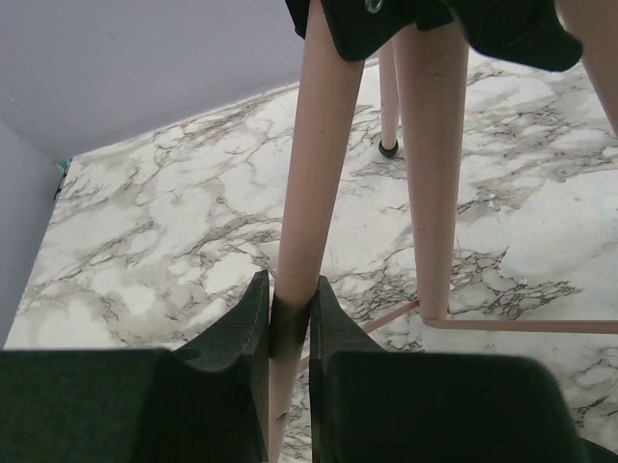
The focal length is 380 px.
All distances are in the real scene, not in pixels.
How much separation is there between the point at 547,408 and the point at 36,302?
0.52 m

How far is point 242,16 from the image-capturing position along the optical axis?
17.13 inches

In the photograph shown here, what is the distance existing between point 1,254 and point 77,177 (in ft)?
0.44

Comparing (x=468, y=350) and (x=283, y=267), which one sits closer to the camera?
(x=283, y=267)

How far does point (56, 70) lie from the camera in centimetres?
46.7

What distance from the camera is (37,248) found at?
1.678ft

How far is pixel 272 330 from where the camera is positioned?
117 mm

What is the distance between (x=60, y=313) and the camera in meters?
0.41

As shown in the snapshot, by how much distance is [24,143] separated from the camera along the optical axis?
538 millimetres

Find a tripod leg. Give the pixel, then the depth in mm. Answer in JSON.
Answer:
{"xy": [319, 193], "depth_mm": 98}

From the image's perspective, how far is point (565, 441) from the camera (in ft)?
0.09

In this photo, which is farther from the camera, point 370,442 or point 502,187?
point 502,187

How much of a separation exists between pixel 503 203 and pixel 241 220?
252 mm

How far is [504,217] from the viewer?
0.32 meters

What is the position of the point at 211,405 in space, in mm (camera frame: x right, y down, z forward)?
(-13, 22, 50)

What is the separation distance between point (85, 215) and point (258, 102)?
265mm

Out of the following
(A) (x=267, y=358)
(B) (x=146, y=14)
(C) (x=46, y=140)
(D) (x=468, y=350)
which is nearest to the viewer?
(A) (x=267, y=358)

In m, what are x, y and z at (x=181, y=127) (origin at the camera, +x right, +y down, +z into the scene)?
(-0.179, -0.149, 0.516)
